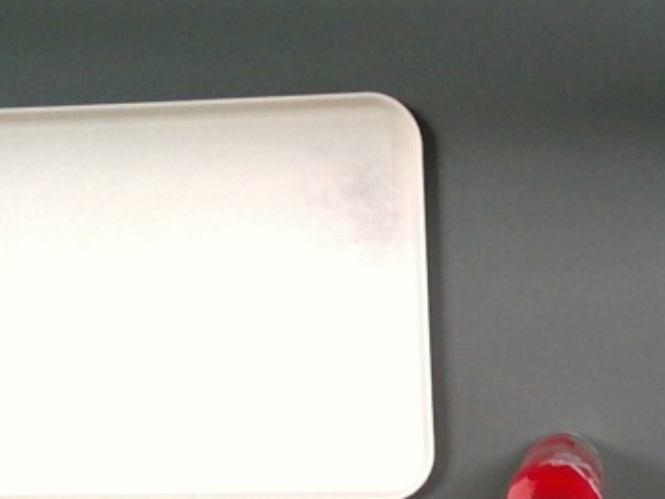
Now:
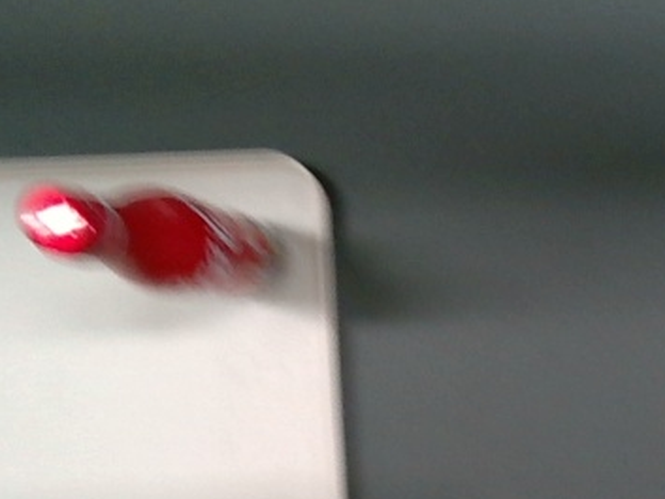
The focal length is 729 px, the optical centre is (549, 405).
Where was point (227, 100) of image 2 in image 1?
[329, 45]
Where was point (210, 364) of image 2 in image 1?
[306, 304]
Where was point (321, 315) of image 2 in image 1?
[415, 257]
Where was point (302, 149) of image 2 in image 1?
[401, 92]
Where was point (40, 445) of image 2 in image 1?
[141, 383]
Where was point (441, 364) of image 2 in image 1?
[534, 305]
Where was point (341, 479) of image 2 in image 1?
[432, 419]
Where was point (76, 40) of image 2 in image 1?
out of view
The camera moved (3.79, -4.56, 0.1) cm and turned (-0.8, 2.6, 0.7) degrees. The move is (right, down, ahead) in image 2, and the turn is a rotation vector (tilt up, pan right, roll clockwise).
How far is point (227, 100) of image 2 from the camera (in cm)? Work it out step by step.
Same point in image 1: (329, 45)
Lens distortion: small
Without the rotation = (329, 45) rotated by (0.8, -2.6, -0.7) degrees = (286, 30)
Parallax in y = 30 - 100 = -70 px
Pixels from centre = 30 - 405 = -375 px
Depth = (focal length * move down - pixels from centre * move ahead) / parallax = (729 * (-4.56) - (-375) * 0.1) / (-70) = (-3324.24 - (-37.5)) / (-70) = -3286.74 / (-70) = 47.0 cm
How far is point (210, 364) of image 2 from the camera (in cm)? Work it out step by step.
Same point in image 1: (306, 304)
Lens distortion: small
Without the rotation = (306, 304) rotated by (0.8, -2.6, -0.7) degrees = (267, 295)
Parallax in y = 295 - 364 = -69 px
Pixels from centre = 295 - 405 = -110 px
Depth = (focal length * move down - pixels from centre * move ahead) / parallax = (729 * (-4.56) - (-110) * 0.1) / (-69) = (-3324.24 - (-11)) / (-69) = -3313.24 / (-69) = 48.0 cm
